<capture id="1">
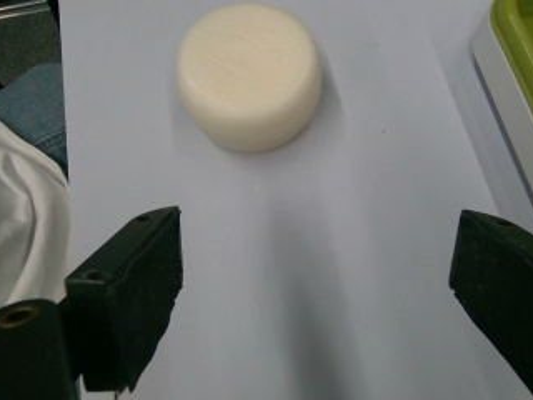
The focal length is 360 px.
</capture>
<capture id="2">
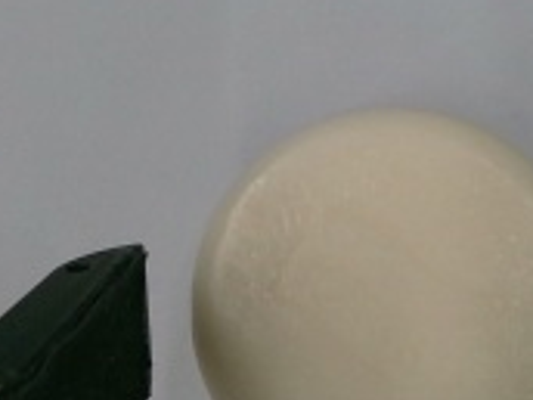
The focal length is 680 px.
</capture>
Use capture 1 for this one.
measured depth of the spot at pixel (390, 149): 18 cm
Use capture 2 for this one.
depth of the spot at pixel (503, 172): 10 cm
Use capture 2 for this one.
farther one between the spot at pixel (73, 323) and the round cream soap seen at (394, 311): the round cream soap seen at (394, 311)
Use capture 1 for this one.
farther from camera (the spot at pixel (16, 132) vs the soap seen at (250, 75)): the spot at pixel (16, 132)
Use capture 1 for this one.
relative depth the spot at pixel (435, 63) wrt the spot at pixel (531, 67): 4 cm
